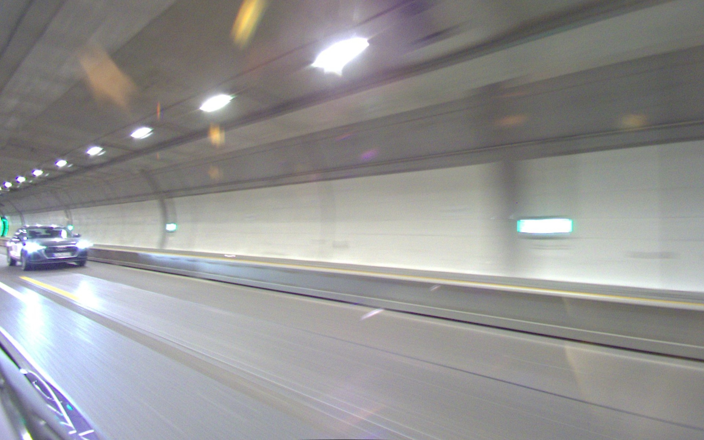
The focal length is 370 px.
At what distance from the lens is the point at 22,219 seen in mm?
46140

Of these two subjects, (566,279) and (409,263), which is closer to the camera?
(566,279)

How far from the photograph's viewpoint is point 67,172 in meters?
23.4

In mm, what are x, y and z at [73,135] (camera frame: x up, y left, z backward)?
(3277, 11109, -14905)

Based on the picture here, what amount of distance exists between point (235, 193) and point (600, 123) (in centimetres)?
1418

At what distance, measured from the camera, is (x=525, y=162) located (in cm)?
920

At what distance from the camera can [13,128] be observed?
14.0 m

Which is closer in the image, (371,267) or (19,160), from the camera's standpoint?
(371,267)

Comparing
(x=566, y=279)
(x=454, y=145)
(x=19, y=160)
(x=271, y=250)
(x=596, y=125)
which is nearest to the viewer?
(x=596, y=125)

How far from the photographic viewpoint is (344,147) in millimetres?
12324

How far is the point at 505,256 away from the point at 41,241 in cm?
1663

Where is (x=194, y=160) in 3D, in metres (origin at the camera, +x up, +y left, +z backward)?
(2.73, 7.38, -17.72)

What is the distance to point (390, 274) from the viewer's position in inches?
412

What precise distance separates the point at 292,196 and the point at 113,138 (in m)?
7.76

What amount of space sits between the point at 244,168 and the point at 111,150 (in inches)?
258

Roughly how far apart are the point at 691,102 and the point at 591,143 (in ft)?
5.68

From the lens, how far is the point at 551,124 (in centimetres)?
865

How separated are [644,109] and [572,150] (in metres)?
1.46

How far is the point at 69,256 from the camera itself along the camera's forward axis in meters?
14.7

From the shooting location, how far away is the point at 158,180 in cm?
2099

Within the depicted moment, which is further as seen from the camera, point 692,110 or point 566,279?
point 566,279

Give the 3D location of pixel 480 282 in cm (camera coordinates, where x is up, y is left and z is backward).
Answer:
(-149, -322, -877)

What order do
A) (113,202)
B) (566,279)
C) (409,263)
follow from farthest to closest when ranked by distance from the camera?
(113,202)
(409,263)
(566,279)
